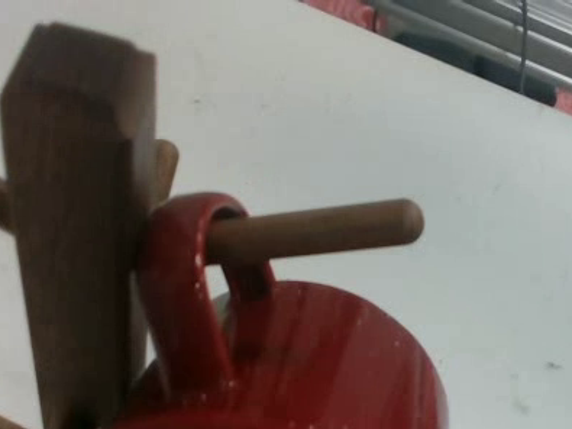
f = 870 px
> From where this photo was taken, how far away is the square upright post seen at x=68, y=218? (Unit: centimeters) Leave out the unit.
16.7
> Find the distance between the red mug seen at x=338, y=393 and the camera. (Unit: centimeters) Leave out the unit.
18.6
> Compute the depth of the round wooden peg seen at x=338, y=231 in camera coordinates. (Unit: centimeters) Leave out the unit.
17.5
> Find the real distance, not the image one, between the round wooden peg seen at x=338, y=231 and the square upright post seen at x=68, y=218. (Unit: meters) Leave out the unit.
0.051
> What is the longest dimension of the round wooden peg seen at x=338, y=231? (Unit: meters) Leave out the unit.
0.046
